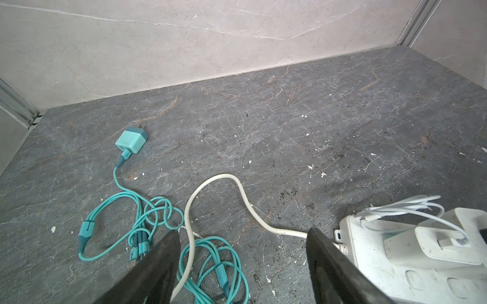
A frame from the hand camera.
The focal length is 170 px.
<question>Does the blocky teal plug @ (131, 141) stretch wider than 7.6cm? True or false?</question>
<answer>False.</answer>
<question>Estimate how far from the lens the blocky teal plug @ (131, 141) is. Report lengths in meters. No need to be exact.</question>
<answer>In this image, the depth of the blocky teal plug @ (131, 141) is roughly 0.34m.</answer>
